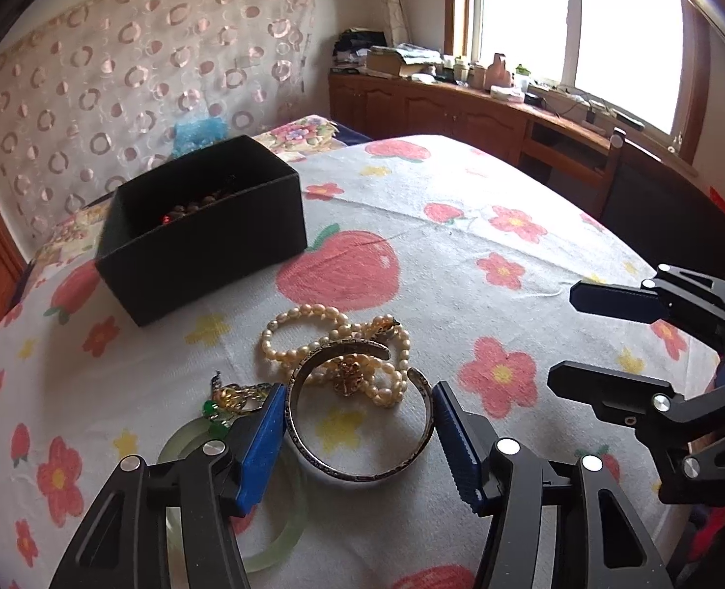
Find the distance between the black box near [205, 243] and the camera. Give it in inches. Digits only.
6.0
Which one's further back, the surface at [321, 227] or the green-and-gold charm near [225, 406]?
surface at [321, 227]
Find the depth of the surface at [137, 295]. Give it in inches. Digits only.
5.5
Which is nearer in depth, the surface at [580, 318] or the surface at [425, 110]?
surface at [580, 318]
Is the surface at [178, 324] more remote from the camera than the surface at [305, 100]? (Y/N)
N
Tell me how far into the scene the surface at [347, 547] sits, measured from the camera. Give it in inches. Digits only.
3.3
